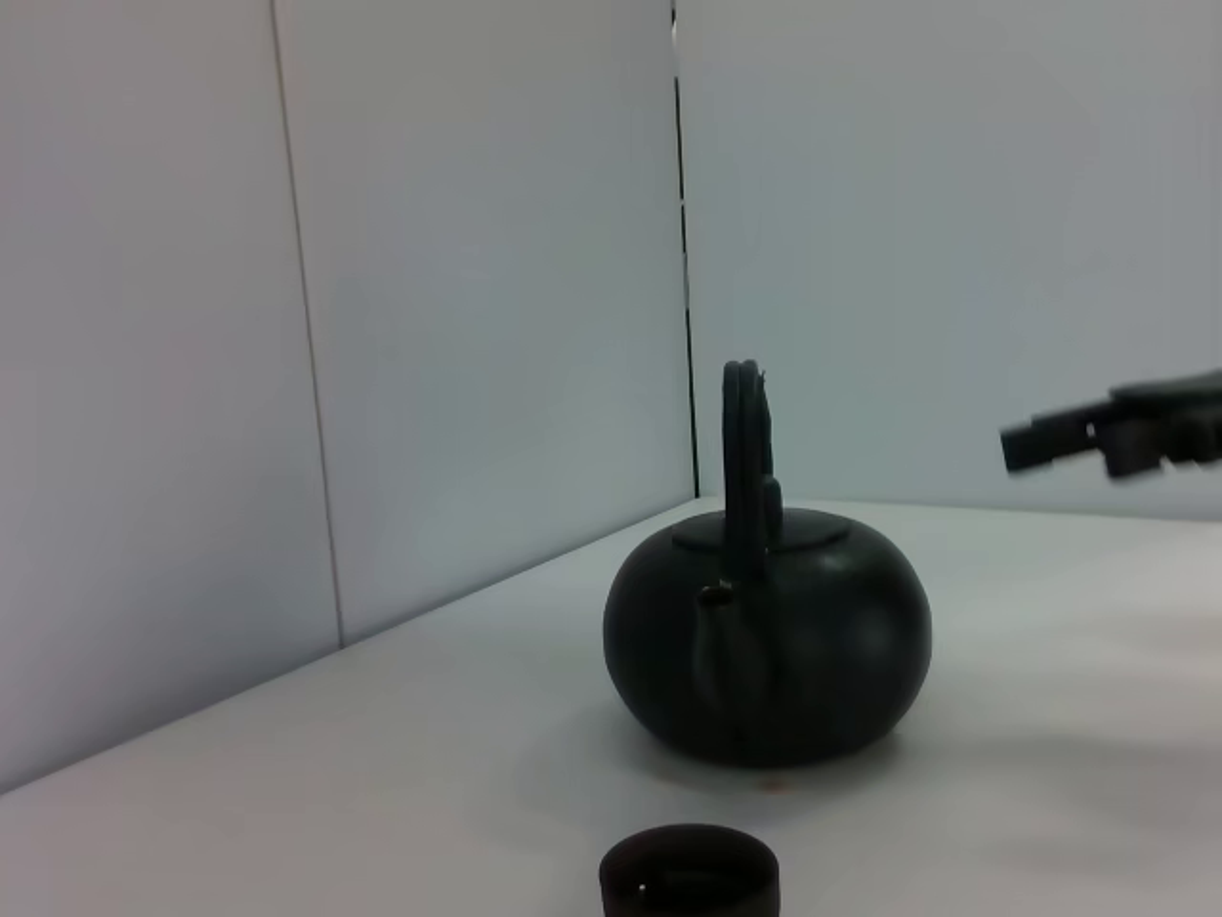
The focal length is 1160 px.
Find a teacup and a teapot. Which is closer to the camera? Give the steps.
Teacup: at (690, 883), depth: about 34.7 cm
Teapot: at (770, 652), depth: about 42.8 cm
Comparison: 34.7 < 42.8
Closer: teacup
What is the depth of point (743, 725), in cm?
43.5
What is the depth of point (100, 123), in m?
0.52
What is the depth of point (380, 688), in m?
0.58
